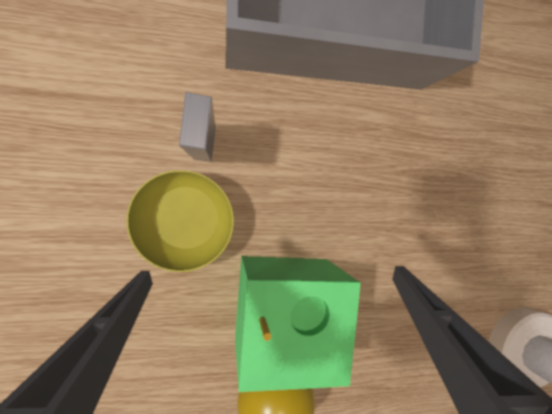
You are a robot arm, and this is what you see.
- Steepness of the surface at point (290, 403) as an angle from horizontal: 36 deg
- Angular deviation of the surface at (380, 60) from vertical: 0 deg
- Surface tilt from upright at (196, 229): 90 deg
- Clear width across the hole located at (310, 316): 3.0 cm
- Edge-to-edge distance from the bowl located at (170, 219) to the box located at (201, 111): 1.2 cm
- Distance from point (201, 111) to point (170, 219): 11.5 cm
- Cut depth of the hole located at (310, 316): 0.9 cm
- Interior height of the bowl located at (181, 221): 2.7 cm
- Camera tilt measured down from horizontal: 79 deg
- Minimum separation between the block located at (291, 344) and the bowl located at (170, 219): 2.1 cm
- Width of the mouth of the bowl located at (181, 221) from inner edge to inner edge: 7.8 cm
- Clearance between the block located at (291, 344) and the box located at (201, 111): 9.1 cm
